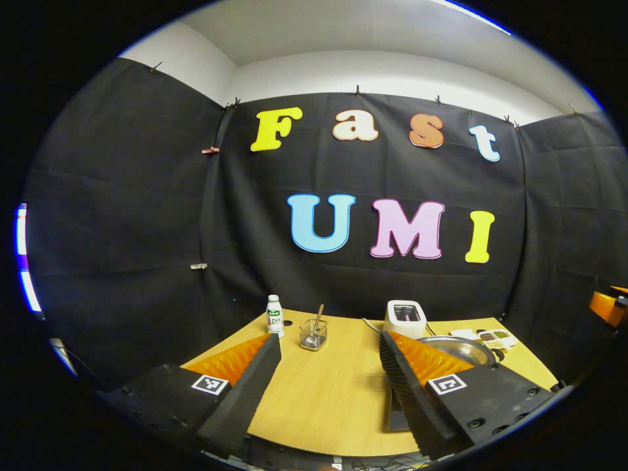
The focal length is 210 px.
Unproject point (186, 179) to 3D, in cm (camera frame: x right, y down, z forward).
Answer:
(-72.7, -35.8, 100.0)

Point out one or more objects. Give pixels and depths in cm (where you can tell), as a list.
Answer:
- glass (313, 333)
- bottle (275, 316): 71.4 cm
- pot (458, 348)

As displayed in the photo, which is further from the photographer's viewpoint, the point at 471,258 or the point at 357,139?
the point at 357,139

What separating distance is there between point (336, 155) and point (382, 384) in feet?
3.74

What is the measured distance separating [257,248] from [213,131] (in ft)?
3.20

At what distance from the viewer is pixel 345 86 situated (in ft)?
3.37

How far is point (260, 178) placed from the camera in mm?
1158

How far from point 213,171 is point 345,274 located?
40.97 inches

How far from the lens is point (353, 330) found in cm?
79.7

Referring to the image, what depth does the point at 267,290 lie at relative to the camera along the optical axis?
3.591 ft

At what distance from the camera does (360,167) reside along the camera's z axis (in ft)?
3.31

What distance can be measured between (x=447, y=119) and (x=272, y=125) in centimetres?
105.5

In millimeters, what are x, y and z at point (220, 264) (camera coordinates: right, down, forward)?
(-532, 182, 1111)

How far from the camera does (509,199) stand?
773 millimetres

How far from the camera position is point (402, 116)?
937 mm

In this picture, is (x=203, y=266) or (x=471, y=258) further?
(x=203, y=266)

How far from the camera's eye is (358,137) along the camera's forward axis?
1.00 meters
